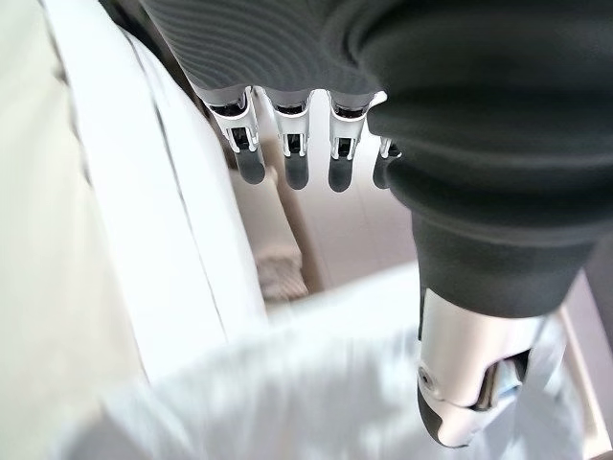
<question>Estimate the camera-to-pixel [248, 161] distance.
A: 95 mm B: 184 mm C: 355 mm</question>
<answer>B</answer>
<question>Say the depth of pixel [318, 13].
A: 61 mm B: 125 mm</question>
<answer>A</answer>
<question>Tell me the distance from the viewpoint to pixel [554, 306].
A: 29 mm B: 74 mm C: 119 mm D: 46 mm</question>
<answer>B</answer>
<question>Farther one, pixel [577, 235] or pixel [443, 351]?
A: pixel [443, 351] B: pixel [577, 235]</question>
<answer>A</answer>
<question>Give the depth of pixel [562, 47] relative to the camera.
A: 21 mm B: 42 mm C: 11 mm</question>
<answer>B</answer>
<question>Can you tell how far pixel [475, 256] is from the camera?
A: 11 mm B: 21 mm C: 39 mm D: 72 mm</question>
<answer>D</answer>
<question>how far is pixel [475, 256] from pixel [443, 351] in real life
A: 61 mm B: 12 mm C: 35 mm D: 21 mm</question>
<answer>C</answer>
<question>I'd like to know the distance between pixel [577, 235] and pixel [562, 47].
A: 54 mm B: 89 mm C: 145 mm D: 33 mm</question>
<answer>D</answer>
